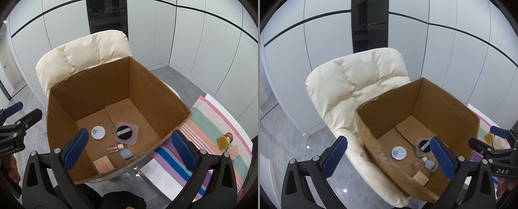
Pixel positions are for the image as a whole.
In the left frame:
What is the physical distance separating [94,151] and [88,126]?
0.361ft

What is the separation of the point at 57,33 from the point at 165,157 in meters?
1.052

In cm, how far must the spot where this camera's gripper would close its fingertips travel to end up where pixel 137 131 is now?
23.1

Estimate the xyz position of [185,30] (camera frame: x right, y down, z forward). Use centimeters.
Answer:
(73.2, -93.0, 88.8)

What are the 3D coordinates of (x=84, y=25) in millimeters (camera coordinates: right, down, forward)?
(-384, -639, 591)

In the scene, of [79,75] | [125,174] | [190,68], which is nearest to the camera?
[79,75]

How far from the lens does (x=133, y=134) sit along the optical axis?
339 mm

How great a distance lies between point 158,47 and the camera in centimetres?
114.9

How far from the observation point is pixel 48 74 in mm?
324

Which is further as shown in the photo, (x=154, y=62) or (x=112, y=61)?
(x=154, y=62)

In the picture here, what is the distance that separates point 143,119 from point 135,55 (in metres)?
0.918

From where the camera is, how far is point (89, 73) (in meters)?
0.290

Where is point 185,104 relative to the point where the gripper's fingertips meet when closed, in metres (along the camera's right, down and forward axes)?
(0.125, -0.029, 0.071)

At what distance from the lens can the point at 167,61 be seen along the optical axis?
1.426 metres

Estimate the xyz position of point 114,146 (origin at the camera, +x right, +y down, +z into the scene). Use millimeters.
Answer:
(-51, 159, 321)

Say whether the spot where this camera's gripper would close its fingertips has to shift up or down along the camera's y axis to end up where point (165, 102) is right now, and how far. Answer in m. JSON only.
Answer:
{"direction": "up", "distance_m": 0.034}

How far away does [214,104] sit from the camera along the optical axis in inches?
15.80

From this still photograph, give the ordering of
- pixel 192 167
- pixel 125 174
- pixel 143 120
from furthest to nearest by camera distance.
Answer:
pixel 125 174 > pixel 143 120 > pixel 192 167

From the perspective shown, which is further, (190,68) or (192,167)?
(190,68)

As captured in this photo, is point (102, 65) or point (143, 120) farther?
point (143, 120)

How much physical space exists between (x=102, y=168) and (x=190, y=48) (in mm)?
1468

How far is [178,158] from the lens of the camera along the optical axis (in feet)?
0.859

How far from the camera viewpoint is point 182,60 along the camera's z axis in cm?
121.4

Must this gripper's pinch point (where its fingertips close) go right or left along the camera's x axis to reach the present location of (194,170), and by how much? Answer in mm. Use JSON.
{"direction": "right", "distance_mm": 49}

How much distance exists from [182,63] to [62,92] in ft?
4.884

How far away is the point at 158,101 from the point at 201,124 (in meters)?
0.245

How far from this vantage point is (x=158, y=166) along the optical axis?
0.834 feet
